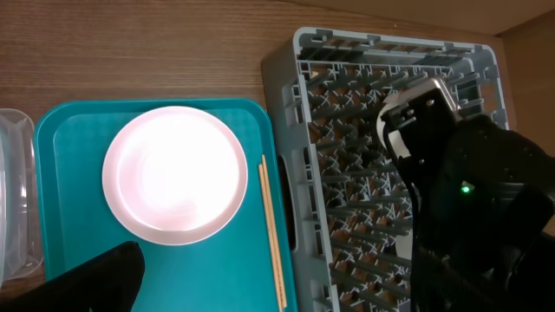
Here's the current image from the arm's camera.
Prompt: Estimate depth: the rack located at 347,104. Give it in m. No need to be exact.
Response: 0.51 m

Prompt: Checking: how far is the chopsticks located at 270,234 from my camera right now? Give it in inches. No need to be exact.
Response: 17 in

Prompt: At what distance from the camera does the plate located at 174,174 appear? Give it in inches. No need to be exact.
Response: 15 in

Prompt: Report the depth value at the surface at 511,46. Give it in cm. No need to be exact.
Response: 78 cm

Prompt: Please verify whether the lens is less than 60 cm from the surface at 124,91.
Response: yes

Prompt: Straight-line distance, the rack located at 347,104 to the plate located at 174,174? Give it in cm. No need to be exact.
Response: 32 cm

